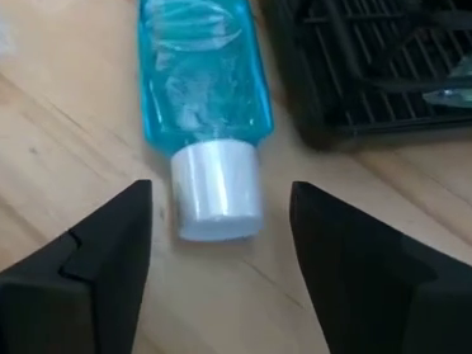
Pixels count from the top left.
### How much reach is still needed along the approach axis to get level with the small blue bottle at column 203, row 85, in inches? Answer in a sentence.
Moving straight along its axis, the tool tip reaches the level of the small blue bottle at column 203, row 85 after 0.6 in.

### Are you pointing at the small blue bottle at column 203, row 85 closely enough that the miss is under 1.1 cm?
no

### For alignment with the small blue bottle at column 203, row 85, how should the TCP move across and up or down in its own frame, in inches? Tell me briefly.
Move 0.2 in to the left and 1.0 in up.

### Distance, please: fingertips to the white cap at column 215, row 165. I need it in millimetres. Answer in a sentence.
The Euclidean distance from the gripper fingertips to the white cap at column 215, row 165 is 12 mm.

